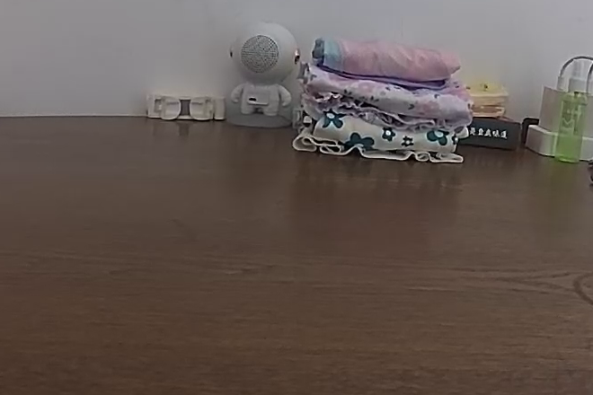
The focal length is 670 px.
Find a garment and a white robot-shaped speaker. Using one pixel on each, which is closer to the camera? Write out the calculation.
Garment: at (358, 57), depth ≈ 63.7 cm
White robot-shaped speaker: at (264, 49), depth ≈ 76.9 cm
Compare the depths: 63.7 < 76.9
Closer: garment
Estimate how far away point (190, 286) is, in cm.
31.4
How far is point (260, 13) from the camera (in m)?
0.821
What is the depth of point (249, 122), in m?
0.809
